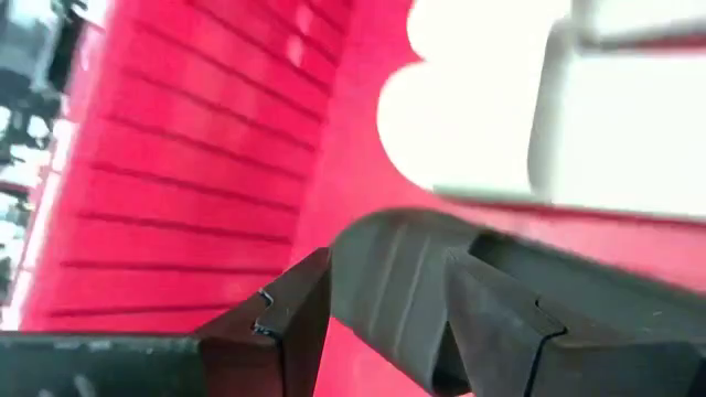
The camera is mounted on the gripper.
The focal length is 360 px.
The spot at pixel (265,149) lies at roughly 33 centimeters from the camera.
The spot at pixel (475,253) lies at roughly 20 centimeters from the camera.
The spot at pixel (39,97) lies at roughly 249 centimeters from the camera.
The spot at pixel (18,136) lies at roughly 247 centimeters from the camera.
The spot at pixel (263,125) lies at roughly 32 centimeters from the camera.
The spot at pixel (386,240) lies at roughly 23 centimeters from the camera.
